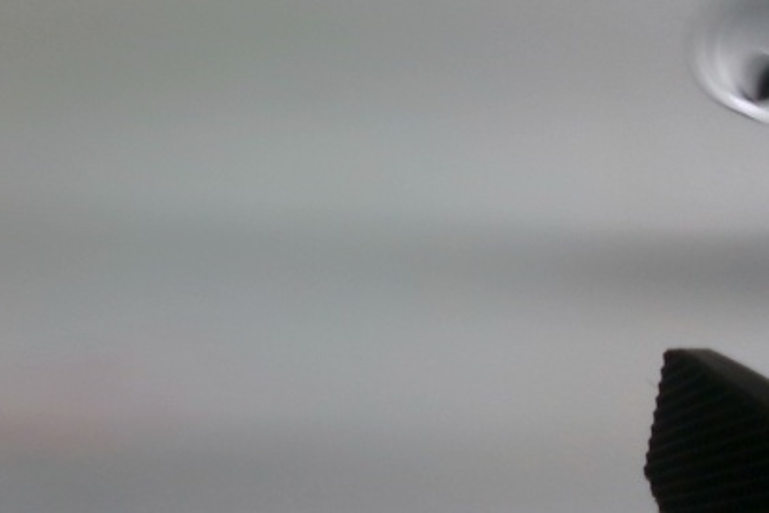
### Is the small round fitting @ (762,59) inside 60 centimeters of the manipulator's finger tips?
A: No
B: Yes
B

